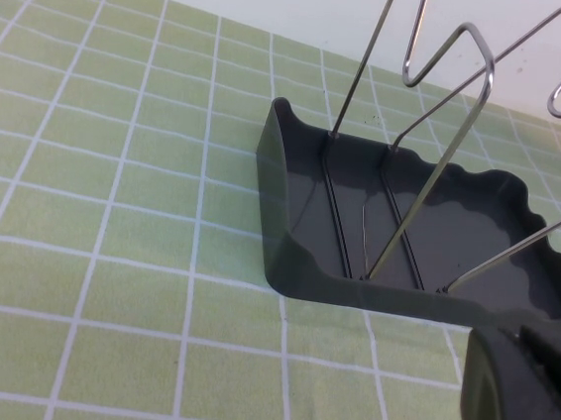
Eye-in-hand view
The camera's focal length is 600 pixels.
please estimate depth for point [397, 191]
Point [397, 191] sits about 41.5 cm away.

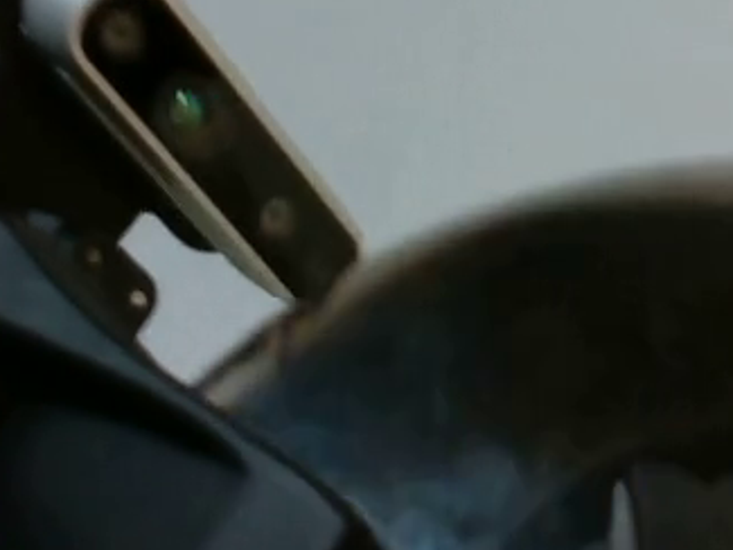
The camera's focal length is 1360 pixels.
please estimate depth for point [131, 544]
Point [131, 544] sits about 14.2 cm away.

